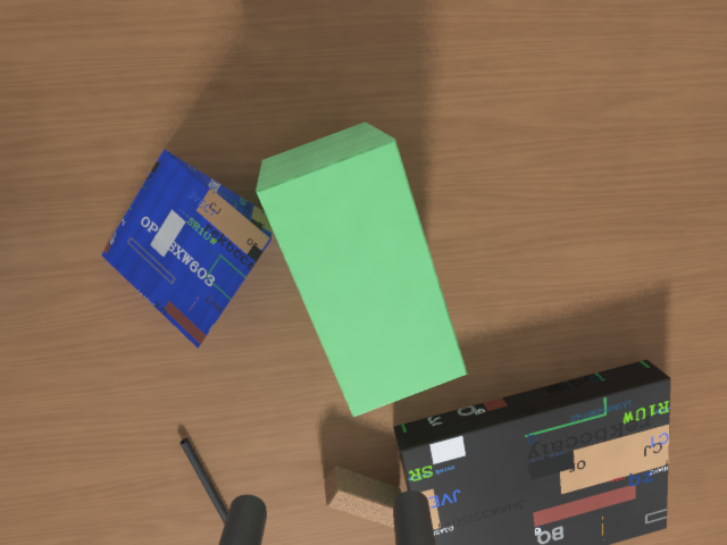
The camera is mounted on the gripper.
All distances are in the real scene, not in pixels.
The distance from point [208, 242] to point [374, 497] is 7.6 inches.
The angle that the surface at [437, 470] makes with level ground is 0 degrees.
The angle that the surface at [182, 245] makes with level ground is 33 degrees.
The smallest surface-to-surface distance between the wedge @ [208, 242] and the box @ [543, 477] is 5.4 inches.
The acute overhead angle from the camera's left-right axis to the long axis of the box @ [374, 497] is 30 degrees.
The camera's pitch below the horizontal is 68 degrees.
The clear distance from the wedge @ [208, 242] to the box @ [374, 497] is 5.2 inches.
